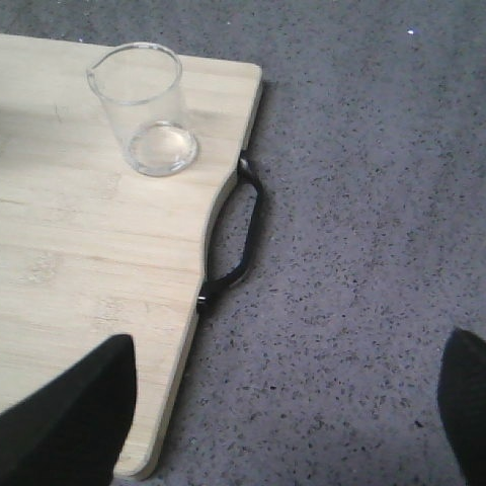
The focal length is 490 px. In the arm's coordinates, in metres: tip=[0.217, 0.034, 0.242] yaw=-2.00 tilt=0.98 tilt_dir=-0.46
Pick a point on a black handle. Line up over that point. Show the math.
Black handle: pixel (213, 288)
Going straight down, the gripper lands at: (289, 473)
Gap right in the picture ≈ -0.038 m
Gap up in the picture ≈ 0.088 m
Picture right, in the arm's axes = (cos(yaw), sin(yaw)) = (cos(-2.00), sin(-2.00)) = (-0.416, -0.909)
Picture up, in the arm's axes = (-sin(yaw), cos(yaw)) = (0.909, -0.416)
Move = gap right * picture right + gap up * picture up = -0.038 * (-0.416, -0.909) + 0.088 * (0.909, -0.416) = (0.096, -0.002) m
Target = tip + move = (0.217, 0.034) + (0.096, -0.002) = (0.313, 0.032) m
Length of the move = sqrt(0.096^2 + (-0.002)^2) = 0.096 m
Lined up to begin with (within 0.02 m)? 0.096 >= 0.02, so no
